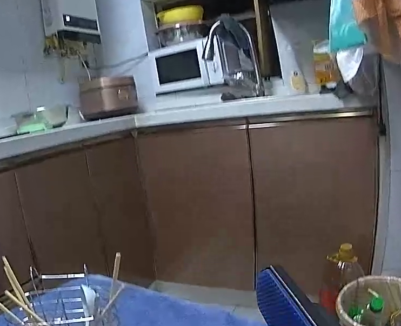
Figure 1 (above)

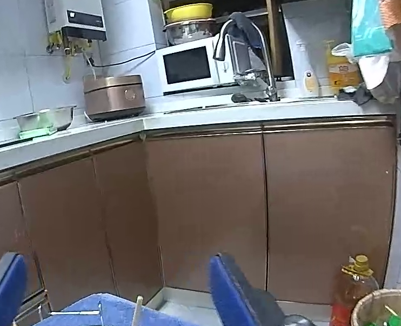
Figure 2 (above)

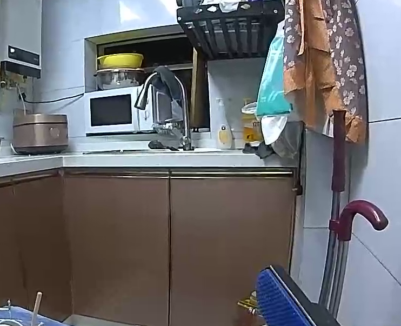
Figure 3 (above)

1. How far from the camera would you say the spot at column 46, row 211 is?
1.14 metres
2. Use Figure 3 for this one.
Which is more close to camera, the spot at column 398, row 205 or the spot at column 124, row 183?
the spot at column 398, row 205
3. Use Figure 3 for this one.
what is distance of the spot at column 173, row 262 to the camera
1.20 metres
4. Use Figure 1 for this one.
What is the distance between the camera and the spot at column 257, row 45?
1.52 metres
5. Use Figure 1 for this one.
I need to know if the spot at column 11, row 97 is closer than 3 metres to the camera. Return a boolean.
true
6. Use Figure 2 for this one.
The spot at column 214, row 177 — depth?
1.17 metres
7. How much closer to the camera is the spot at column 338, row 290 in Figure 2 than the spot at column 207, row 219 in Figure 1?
0.31 metres
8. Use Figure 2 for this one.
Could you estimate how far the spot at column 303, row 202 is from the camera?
1.06 metres
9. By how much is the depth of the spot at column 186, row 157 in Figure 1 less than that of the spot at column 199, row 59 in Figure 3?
0.39 metres
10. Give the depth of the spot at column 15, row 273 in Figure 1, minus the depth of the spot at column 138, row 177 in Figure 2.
-0.47 metres
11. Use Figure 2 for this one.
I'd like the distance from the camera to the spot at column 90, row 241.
0.93 metres
